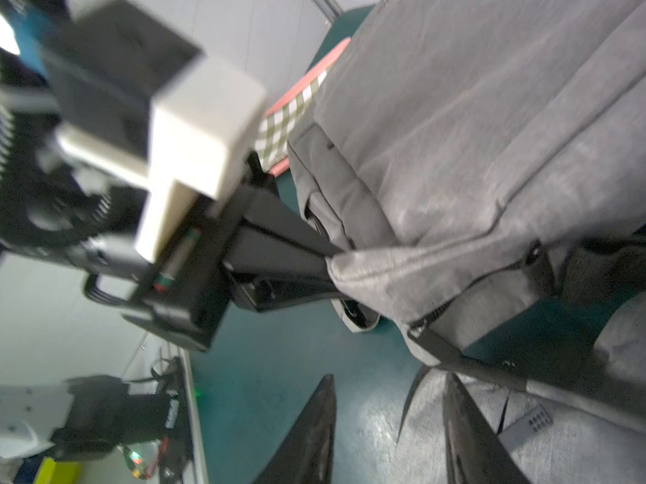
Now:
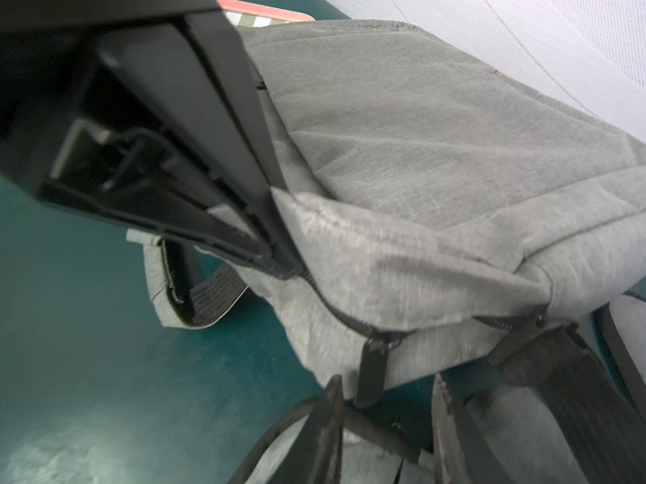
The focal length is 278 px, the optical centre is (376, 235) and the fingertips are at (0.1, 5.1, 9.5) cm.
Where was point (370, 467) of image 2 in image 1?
[482, 399]
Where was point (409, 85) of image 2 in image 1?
[426, 45]
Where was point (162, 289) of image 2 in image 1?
[343, 311]
